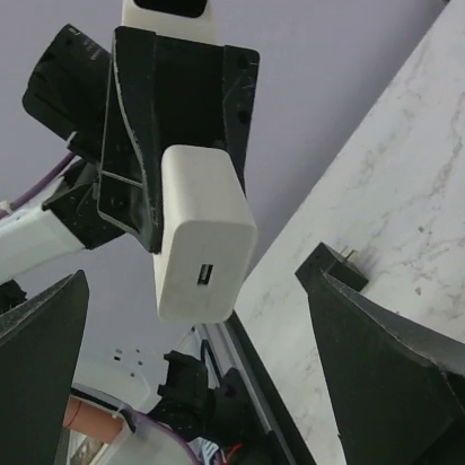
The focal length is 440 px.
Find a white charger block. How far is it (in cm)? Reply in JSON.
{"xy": [201, 262], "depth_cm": 16.9}
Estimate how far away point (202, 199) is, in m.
0.17
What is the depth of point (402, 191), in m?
0.60
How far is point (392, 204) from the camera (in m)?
0.60
